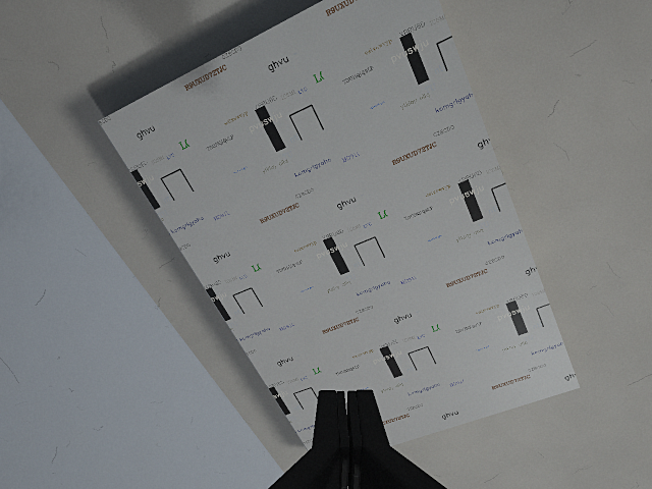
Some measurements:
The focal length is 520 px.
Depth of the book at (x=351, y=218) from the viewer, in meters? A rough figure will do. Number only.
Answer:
0.23
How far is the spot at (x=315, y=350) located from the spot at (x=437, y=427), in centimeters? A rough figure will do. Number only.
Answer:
8
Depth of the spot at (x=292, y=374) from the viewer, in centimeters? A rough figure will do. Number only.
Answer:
27
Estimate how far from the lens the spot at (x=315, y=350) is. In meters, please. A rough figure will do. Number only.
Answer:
0.26
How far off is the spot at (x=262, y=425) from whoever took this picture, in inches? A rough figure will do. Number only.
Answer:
12
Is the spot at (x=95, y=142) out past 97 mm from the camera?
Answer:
Yes.
